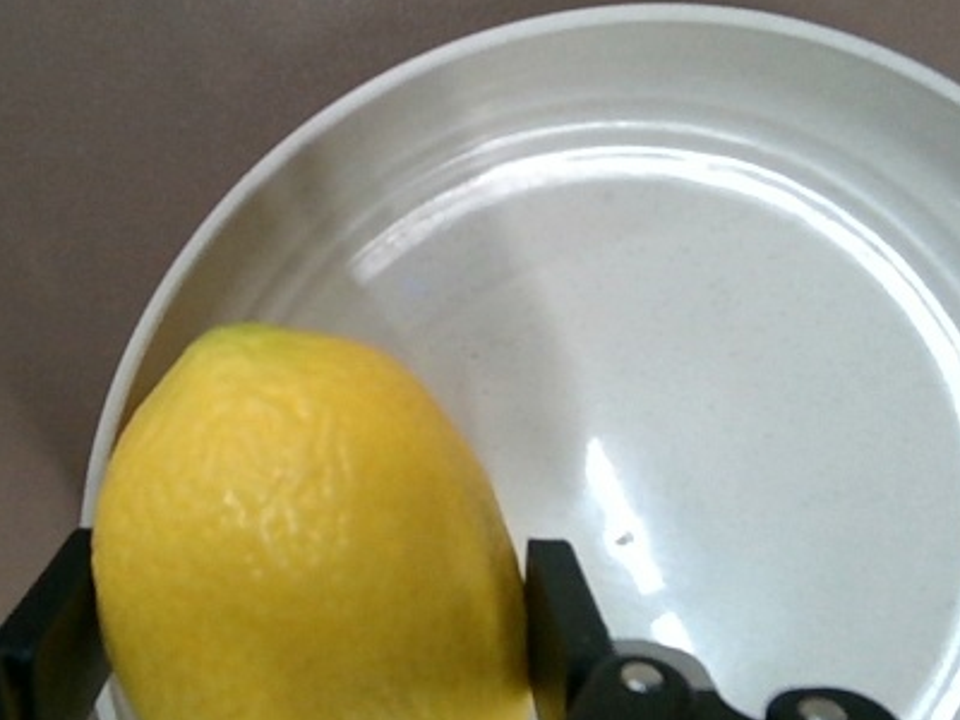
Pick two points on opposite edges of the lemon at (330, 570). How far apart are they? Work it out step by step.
Actual span ≈ 6.3 cm
Edges: (92, 570), (517, 570)
Span in pixels = 517 − 92 = 425 px
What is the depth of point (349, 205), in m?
0.17
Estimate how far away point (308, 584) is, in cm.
12.0
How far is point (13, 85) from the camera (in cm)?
17.9
